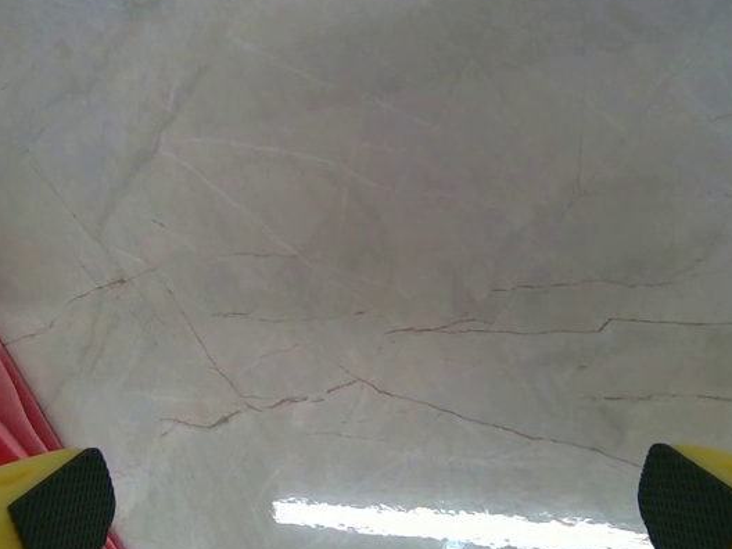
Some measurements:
[INFO] the spot at (46, 368) camera range: 7.3 in.
[INFO] the spot at (531, 38) distance from lens: 4.7 in.
[INFO] depth reading for the spot at (325, 247): 5.6 in.
[INFO] Euclidean distance the spot at (483, 158) to the spot at (531, 38): 1.1 in.
[INFO] camera distance the spot at (115, 480) minus the spot at (483, 158): 2.1 in.
[INFO] the spot at (86, 200) distance from viewpoint: 6.8 in.
[INFO] the spot at (287, 429) observed depth: 5.9 in.
